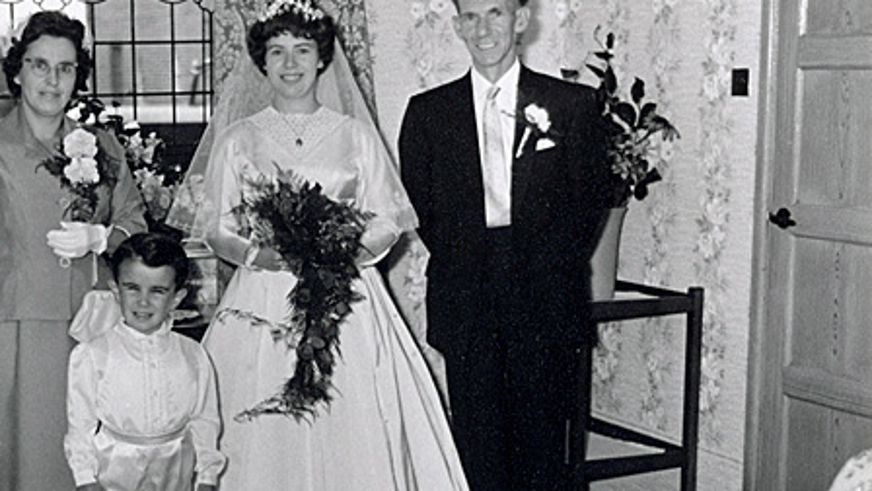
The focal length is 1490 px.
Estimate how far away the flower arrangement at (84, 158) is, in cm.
377.9
